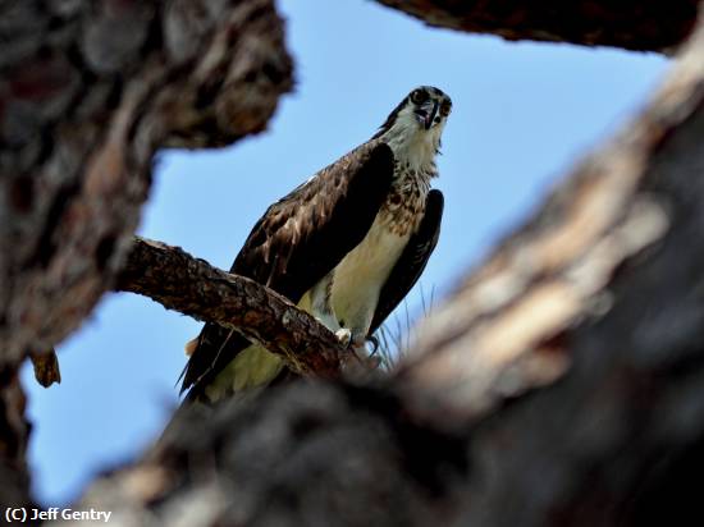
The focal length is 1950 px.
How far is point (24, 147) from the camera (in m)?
1.28
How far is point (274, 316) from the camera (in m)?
2.08
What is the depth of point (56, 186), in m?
1.29
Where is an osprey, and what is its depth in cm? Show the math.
Location: (338, 244)
Edge pixels: (202, 398), (451, 101)
Span in pixels = √((451 − 202)² + (398 − 101)²) = 388 px
Actual span ≈ 54.0 cm
Distance from the camera = focal length × actual span / span in pixels = 1950 × 54.0 / 388 = 271.4 cm
